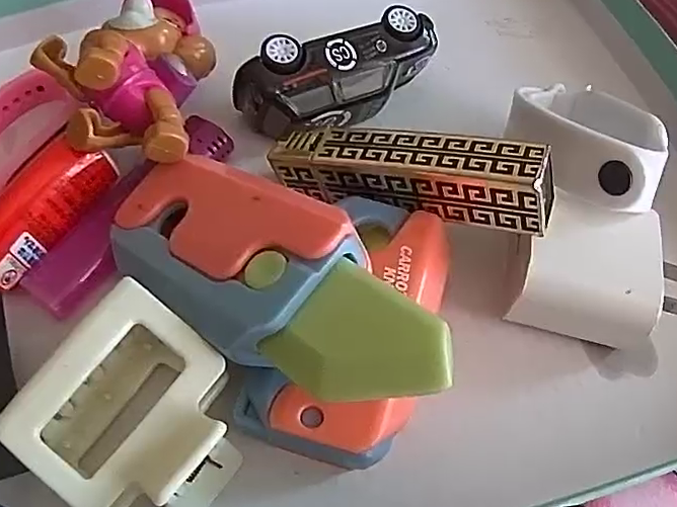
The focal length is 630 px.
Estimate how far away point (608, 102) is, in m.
0.168
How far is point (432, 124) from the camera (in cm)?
20.4
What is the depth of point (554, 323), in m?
0.159
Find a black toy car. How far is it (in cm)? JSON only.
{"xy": [339, 79], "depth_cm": 18.2}
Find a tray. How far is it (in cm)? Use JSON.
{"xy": [546, 422], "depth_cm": 15.7}
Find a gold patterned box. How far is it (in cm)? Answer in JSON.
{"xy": [467, 179], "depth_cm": 14.5}
